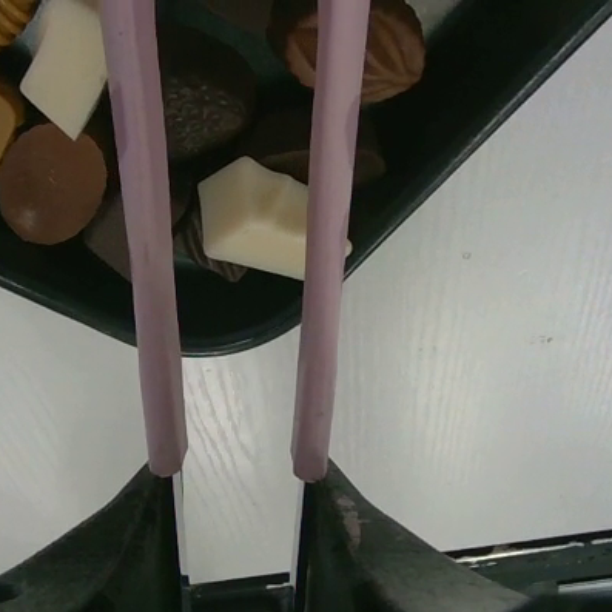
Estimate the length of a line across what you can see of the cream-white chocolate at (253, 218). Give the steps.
Physical span ≈ 2.3 cm
Edge pixels: (243, 264), (265, 168)
Span in the image = √((265 - 243)² + (264 - 168)²) = 98 px
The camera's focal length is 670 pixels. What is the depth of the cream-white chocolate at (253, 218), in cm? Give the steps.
Depth = focal length · physical span / span in the image = 670 · 2.3 / 98 = 15.7 cm
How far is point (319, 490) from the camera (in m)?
0.11
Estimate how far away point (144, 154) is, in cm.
9.4
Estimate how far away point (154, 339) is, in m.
0.10
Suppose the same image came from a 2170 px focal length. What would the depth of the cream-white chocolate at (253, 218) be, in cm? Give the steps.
Depth = focal length · physical span / span in the image = 2170 · 2.3 / 98 = 50.9 cm
